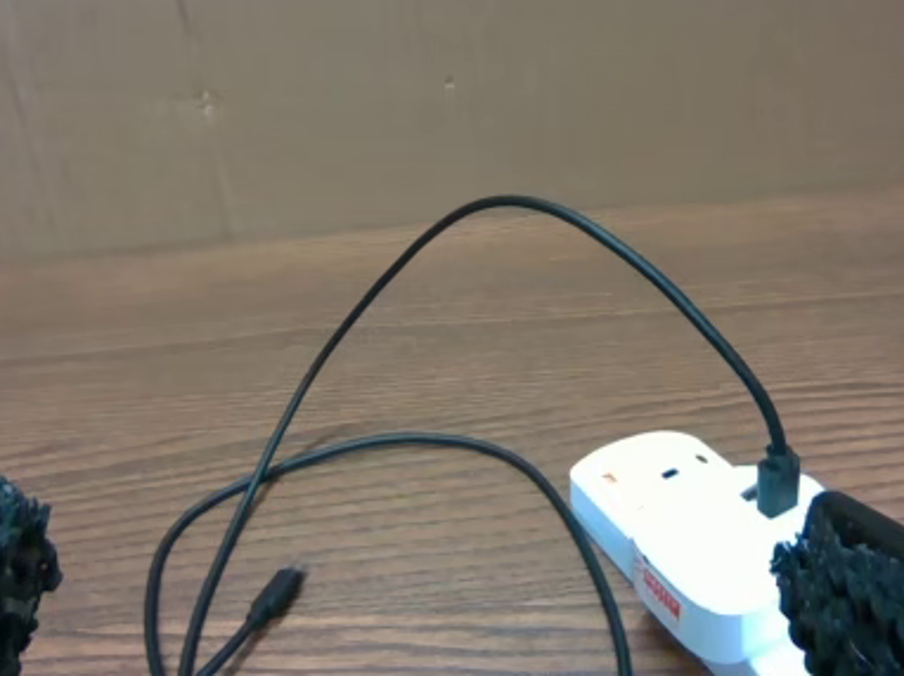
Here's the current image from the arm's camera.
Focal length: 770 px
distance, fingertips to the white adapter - 218 mm
